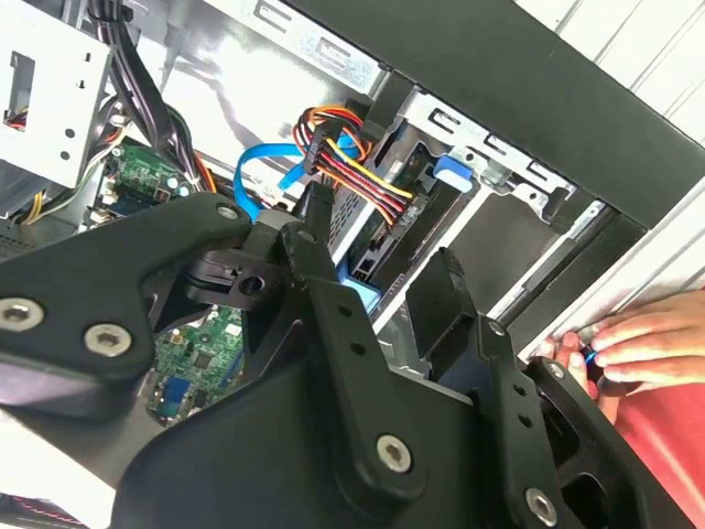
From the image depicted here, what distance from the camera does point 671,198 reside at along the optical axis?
178 millimetres

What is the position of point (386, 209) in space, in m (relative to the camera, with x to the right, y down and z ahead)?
(0.016, -0.023, 0.195)

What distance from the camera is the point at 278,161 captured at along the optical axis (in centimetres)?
34.3

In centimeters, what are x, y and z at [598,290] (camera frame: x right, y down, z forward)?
(24.9, 2.9, 43.6)

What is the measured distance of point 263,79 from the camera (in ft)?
1.02

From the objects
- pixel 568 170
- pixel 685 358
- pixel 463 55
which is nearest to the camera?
pixel 463 55

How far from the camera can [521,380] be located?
0.10m

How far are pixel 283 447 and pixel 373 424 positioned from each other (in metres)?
0.01

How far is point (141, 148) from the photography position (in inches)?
12.68

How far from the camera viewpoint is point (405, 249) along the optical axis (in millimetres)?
213

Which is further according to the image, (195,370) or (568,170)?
(195,370)

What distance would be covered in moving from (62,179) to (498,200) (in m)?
0.24

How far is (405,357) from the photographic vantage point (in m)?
0.26

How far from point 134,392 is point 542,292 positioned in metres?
0.18

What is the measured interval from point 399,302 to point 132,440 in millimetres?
173

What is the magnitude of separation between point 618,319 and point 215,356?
410 mm

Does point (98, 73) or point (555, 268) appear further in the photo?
point (555, 268)

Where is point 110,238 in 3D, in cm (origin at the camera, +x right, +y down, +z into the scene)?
(-4.6, -0.4, 8.2)

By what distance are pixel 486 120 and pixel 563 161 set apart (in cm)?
3.7

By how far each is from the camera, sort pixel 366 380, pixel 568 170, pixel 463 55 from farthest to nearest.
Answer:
pixel 568 170, pixel 463 55, pixel 366 380

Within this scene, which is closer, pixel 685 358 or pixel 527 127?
pixel 527 127

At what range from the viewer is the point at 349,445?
2.48 inches

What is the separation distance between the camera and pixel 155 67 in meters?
0.25
